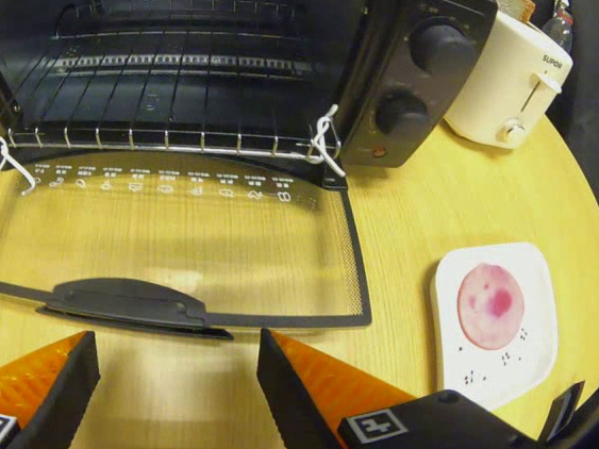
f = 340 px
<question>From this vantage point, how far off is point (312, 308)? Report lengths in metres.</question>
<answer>roughly 0.204 m</answer>
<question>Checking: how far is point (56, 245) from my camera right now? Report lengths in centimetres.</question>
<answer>roughly 17.2 cm</answer>
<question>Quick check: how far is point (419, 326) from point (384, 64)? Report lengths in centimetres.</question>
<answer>roughly 19.0 cm</answer>
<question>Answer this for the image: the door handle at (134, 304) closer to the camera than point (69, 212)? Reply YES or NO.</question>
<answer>YES</answer>
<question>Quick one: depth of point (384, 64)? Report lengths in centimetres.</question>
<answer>roughly 17.8 cm</answer>
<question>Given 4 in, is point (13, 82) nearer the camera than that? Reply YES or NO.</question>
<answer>NO</answer>
